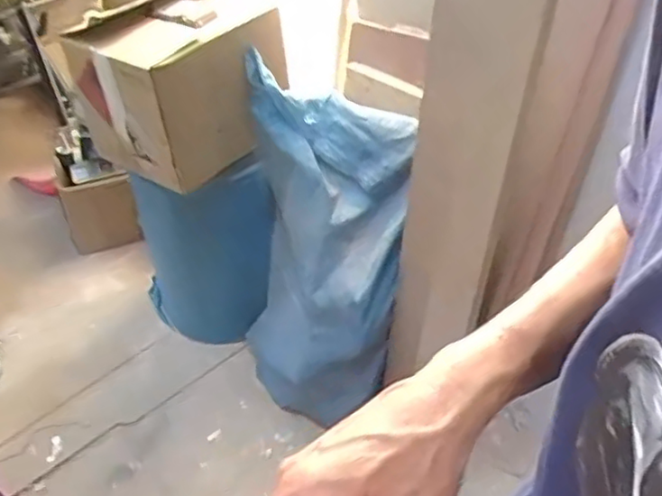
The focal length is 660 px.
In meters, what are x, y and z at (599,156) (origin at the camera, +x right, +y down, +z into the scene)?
(0.471, -0.161, 1.164)

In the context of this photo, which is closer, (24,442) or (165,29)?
(165,29)

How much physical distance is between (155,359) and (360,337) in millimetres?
569

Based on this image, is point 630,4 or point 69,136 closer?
point 630,4

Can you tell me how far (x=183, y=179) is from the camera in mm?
1221

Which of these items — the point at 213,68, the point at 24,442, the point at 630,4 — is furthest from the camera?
the point at 24,442

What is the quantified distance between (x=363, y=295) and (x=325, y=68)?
0.523m

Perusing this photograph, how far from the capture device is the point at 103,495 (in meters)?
1.387

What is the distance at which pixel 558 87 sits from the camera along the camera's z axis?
1016 mm

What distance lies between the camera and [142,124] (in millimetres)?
1132

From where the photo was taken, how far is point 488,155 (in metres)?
1.010

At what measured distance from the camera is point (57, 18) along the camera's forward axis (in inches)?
60.48

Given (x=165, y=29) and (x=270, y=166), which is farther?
(x=270, y=166)

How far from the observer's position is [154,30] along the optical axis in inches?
40.92

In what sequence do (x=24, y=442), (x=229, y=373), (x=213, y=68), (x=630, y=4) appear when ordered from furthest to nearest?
(x=229, y=373), (x=24, y=442), (x=213, y=68), (x=630, y=4)

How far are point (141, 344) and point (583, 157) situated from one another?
109.9 centimetres

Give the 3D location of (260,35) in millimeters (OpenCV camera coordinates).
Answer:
(-125, -376, 1173)

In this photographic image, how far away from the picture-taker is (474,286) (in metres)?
1.131

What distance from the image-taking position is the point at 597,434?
27.5 cm

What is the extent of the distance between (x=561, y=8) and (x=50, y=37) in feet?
4.079

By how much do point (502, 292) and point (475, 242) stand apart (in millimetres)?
152

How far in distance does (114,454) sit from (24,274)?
52.3cm

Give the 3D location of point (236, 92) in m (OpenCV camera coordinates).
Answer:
(-0.175, -0.288, 1.227)
